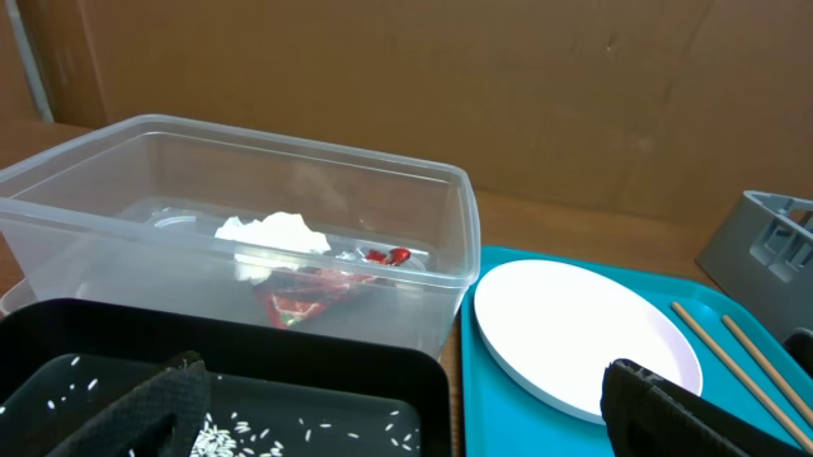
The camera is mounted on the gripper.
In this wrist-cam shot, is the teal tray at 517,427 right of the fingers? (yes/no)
Yes
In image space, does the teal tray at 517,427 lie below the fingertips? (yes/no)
Yes
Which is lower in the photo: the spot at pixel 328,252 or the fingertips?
The fingertips
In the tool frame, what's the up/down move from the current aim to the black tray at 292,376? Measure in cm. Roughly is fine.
14 centimetres down
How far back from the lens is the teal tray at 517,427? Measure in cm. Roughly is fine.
28 centimetres
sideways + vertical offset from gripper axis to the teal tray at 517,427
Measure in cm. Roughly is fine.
8 centimetres right, then 17 centimetres down
